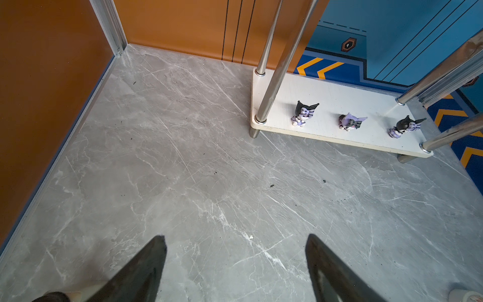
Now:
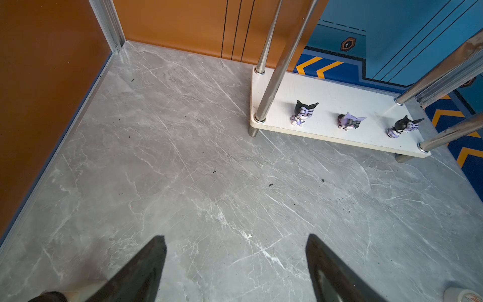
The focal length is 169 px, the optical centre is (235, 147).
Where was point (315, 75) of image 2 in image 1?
[316, 75]
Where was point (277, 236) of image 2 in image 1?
[279, 237]
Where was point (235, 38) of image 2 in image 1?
[235, 40]
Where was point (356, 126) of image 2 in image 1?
[357, 126]
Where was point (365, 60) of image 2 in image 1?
[366, 61]
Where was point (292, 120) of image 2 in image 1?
[293, 121]
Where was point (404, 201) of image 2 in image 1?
[407, 202]
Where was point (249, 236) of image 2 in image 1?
[250, 237]
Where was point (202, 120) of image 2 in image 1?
[203, 121]
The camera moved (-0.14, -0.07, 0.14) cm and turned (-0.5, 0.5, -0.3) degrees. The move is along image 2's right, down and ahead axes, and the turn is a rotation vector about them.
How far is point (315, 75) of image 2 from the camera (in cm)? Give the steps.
Match in image 1: (316, 75)
Lens distortion: small, but non-square pixels can throw off triangulation
Estimated depth ~ 66.2 cm
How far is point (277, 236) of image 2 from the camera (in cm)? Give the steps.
Match in image 1: (279, 237)
Lens distortion: small, but non-square pixels can throw off triangulation
Estimated depth ~ 35.2 cm
